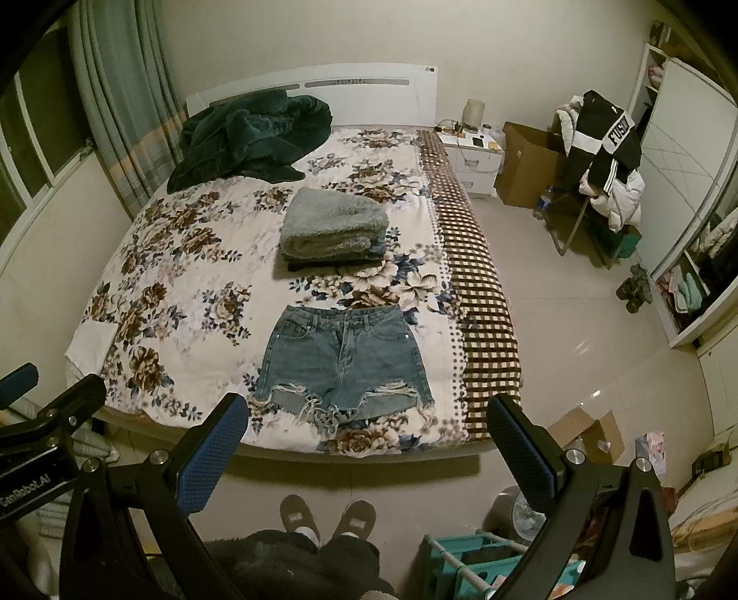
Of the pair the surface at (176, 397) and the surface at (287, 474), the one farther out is the surface at (287, 474).
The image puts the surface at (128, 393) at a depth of 26.5 inches.
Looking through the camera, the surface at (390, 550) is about 31.8 inches away.
